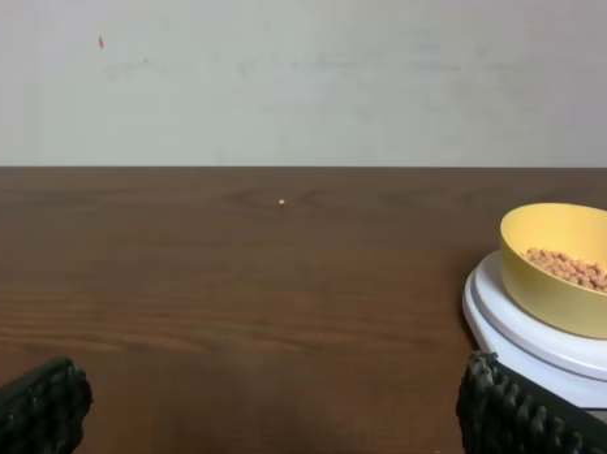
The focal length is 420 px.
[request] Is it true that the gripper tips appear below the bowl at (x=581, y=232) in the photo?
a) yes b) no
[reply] a
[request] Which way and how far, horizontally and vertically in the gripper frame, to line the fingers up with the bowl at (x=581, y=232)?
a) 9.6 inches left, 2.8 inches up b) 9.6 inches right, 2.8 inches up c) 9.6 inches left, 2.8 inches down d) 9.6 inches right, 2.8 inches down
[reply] d
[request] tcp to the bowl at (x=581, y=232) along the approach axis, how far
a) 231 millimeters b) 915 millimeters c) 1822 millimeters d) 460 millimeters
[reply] a
